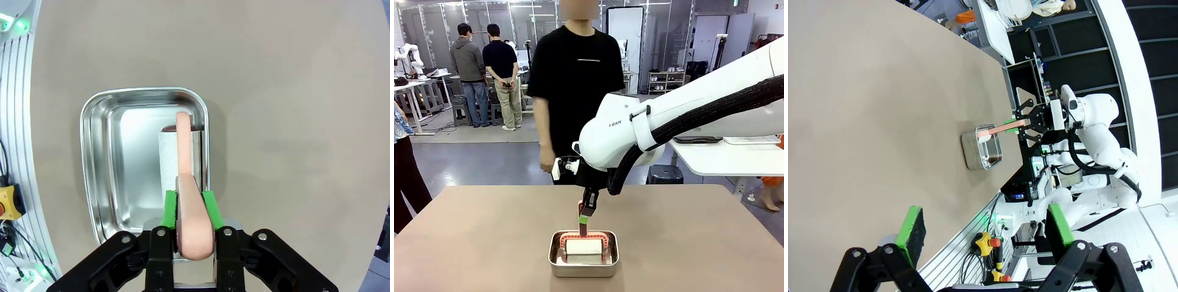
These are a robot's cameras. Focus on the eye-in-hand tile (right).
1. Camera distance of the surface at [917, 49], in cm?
49.0cm
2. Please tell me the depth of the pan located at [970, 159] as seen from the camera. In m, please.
0.611m
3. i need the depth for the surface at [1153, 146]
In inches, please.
147.6in
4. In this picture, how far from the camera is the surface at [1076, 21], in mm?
3933mm
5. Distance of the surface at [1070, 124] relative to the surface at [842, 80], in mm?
554mm
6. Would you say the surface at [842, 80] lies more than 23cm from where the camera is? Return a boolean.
true
